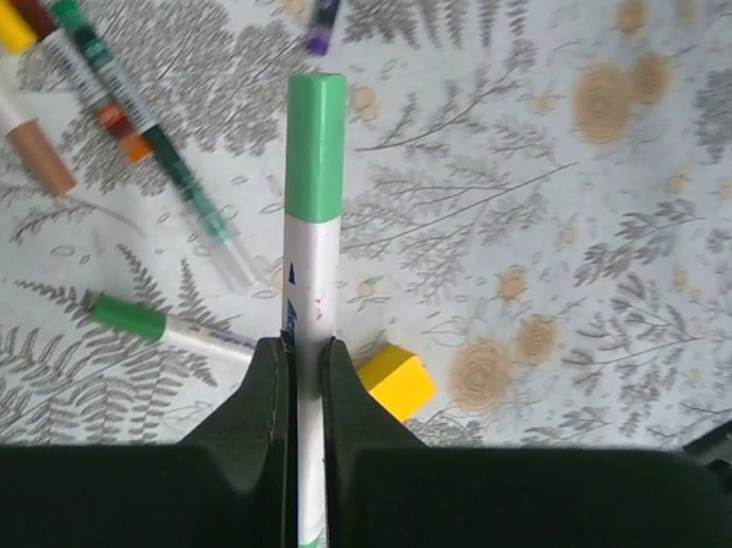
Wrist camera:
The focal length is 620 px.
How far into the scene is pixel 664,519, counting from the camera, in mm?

33 millimetres, roughly.

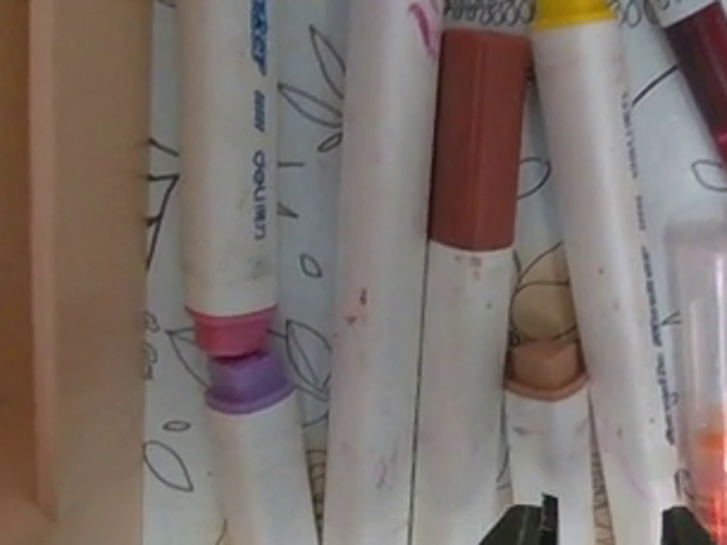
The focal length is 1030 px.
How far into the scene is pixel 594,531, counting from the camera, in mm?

165 millimetres, roughly.

